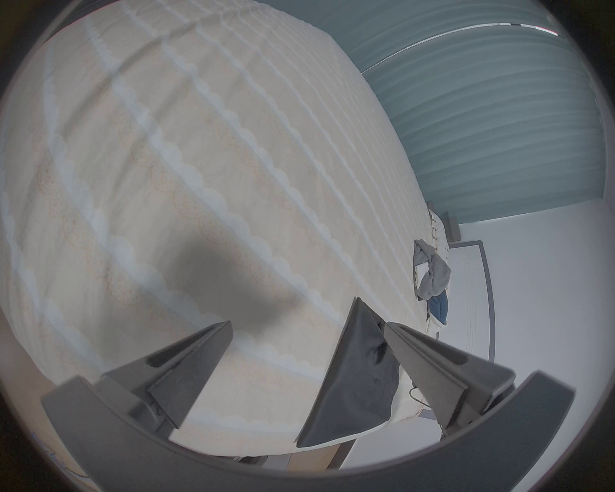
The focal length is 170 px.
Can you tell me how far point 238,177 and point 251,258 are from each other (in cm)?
7.7

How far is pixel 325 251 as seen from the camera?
0.693ft

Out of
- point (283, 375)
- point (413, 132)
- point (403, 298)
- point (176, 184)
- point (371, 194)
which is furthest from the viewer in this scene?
point (413, 132)

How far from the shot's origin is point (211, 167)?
0.124 meters

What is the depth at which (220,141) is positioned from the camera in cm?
13.0

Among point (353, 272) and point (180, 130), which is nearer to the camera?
point (180, 130)

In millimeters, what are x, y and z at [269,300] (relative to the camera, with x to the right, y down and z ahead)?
(-34, 50, 148)

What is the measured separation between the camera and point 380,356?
26.4cm

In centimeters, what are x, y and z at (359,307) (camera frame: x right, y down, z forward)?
(8.0, 9.2, 23.6)

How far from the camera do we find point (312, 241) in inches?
7.76

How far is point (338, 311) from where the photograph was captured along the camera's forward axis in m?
0.214

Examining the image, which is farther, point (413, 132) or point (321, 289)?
point (413, 132)

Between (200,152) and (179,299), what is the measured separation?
12.0cm

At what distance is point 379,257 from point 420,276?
0.322 meters

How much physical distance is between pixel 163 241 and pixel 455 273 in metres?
1.728

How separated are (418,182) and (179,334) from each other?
5.918 feet

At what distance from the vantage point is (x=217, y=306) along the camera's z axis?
11.5 centimetres

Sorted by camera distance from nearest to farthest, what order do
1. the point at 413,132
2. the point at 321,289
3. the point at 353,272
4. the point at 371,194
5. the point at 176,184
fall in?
the point at 176,184, the point at 321,289, the point at 353,272, the point at 371,194, the point at 413,132

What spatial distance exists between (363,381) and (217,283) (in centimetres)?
27.6

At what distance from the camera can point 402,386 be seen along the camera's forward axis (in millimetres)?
407

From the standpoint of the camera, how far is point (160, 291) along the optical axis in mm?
88

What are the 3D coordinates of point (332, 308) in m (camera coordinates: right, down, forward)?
(0.034, 0.081, 0.208)
